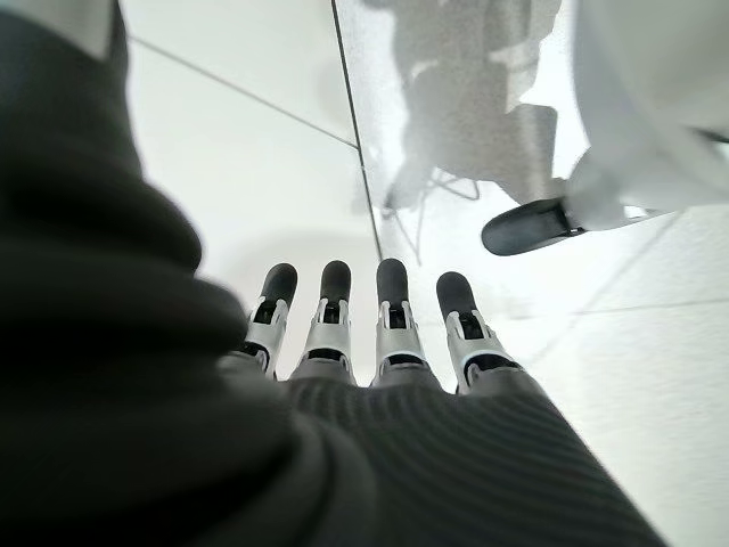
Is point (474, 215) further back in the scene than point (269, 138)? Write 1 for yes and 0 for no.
1
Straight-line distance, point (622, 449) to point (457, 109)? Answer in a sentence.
The vector from point (622, 449) to point (457, 109) has a length of 55.2 centimeters.
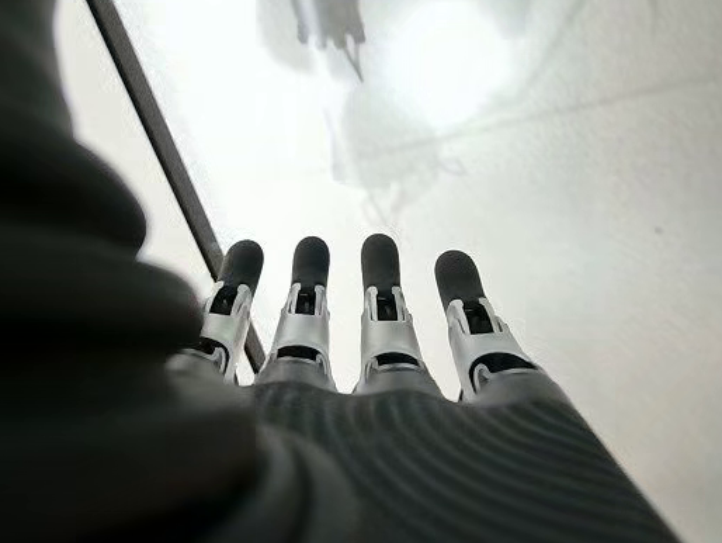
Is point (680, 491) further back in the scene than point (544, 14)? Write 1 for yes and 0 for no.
1
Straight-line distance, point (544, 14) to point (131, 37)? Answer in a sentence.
The vector from point (544, 14) to point (131, 37) has a length of 50.6 centimeters.
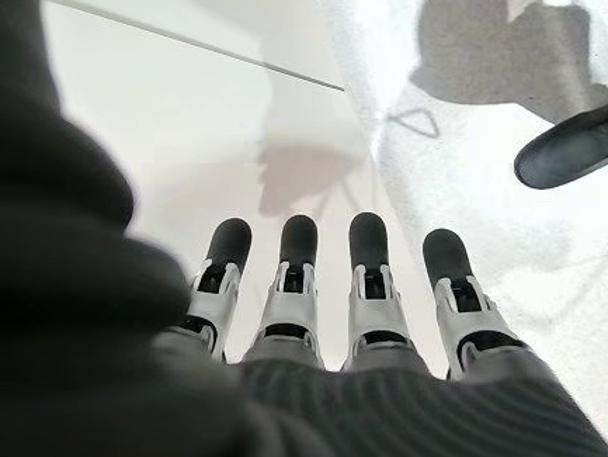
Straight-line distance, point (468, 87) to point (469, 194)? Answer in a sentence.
The vector from point (468, 87) to point (469, 194) has a length of 13.1 centimeters.
